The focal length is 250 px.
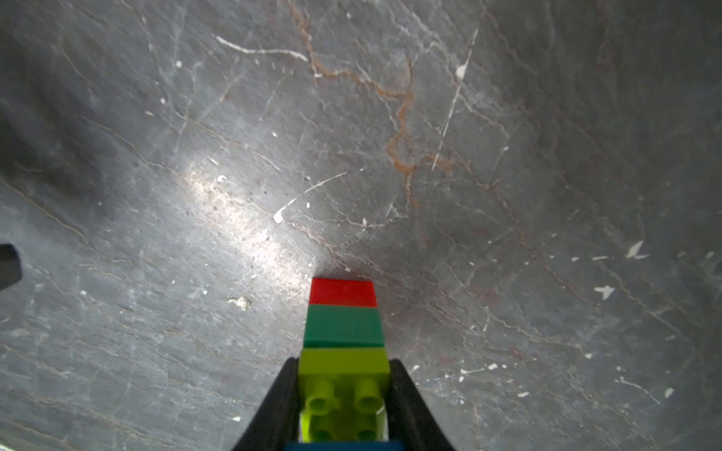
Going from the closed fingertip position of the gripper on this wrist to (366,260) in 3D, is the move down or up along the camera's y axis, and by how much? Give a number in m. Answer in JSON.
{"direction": "up", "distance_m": 0.035}

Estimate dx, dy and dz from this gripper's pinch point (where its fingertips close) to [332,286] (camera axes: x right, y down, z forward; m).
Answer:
(-0.009, -0.023, 0.030)

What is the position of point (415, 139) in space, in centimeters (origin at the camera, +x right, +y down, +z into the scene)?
(2.8, -3.4, 10.7)

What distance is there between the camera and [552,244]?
127mm

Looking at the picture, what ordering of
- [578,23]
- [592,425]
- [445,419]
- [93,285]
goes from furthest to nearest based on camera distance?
[592,425] → [93,285] → [578,23] → [445,419]

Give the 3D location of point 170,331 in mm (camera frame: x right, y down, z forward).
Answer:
(-99, 54, 140)

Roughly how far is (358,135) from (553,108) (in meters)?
0.081

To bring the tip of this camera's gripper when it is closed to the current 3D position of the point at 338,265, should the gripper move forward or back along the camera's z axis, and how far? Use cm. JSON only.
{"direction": "forward", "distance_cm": 3.3}

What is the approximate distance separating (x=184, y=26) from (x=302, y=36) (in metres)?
0.042

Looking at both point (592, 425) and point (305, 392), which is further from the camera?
point (592, 425)

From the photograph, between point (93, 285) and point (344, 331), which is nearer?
point (344, 331)

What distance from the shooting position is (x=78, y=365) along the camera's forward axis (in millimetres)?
147

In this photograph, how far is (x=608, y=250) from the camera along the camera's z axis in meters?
0.130

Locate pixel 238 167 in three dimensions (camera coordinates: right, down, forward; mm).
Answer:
(-47, -24, 109)

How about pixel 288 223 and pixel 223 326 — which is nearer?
pixel 288 223

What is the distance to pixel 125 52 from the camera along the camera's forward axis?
92 millimetres

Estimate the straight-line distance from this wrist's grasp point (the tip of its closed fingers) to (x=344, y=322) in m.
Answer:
0.017

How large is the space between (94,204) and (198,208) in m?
0.046

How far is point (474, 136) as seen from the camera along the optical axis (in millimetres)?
107

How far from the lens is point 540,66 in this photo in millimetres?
98

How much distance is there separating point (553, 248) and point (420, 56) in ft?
0.359

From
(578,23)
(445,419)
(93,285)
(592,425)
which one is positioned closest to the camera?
(445,419)

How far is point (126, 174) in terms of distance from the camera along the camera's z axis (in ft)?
0.355

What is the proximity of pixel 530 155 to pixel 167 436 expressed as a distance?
268 millimetres

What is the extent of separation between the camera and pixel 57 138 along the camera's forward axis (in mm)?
102

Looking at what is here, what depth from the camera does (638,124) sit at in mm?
107

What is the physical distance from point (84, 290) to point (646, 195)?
0.279m
